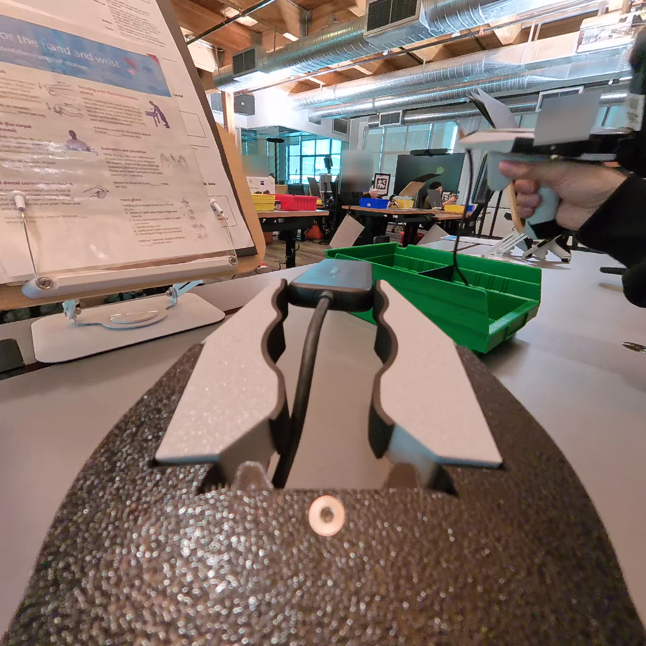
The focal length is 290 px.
- the document stand near (93, 135) camera distance: 33 cm
- the spot at pixel (164, 328) z distance from camera: 43 cm
- the green bin near (472, 297) depth estimate: 34 cm
